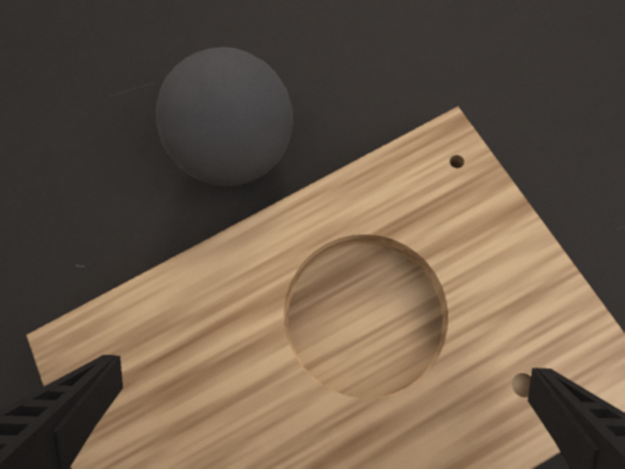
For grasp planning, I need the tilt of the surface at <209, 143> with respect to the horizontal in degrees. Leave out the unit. 50
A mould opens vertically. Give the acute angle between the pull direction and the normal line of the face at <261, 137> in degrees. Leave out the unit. 62
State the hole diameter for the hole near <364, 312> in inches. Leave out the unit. 1.8
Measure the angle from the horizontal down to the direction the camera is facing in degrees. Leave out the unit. 72
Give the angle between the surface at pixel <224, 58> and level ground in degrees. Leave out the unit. 27
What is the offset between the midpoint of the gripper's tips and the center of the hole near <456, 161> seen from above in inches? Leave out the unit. 3.0
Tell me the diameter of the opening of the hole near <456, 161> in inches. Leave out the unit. 0.2
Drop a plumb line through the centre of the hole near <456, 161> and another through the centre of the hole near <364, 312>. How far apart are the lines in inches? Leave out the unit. 2.2
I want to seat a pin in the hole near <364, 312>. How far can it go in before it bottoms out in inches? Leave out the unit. 0.4
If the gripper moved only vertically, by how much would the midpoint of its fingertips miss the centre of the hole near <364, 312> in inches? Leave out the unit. 0.8
